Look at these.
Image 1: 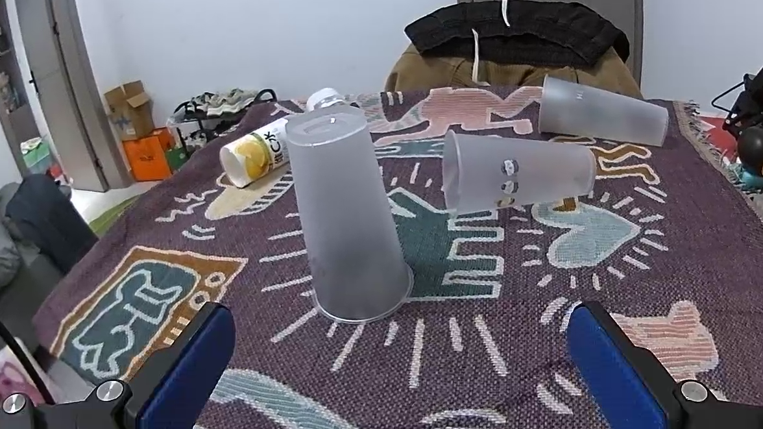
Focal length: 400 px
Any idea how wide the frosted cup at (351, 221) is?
0.065 m.
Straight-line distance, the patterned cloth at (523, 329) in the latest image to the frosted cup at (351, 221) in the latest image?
0.147 m.
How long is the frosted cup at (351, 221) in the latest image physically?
0.167 m.
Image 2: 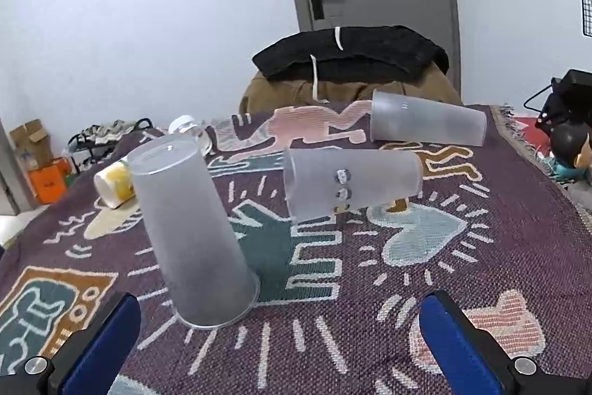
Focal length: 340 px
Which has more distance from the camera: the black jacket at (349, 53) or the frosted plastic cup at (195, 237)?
The black jacket.
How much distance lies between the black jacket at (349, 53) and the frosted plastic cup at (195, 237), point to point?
0.696 m.
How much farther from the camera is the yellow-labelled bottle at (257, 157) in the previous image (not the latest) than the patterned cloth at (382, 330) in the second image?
0.280 m.
